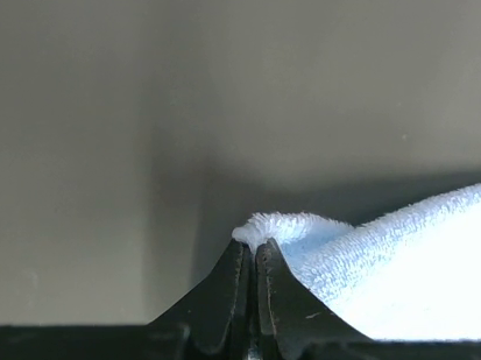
Ignoring sideways offset, the towel at <454, 260> is ahead of the fingertips along the approach axis by 0.034 m.
The sideways correction needed to align the end effector with the towel at <454, 260> is 0.097 m to the right.
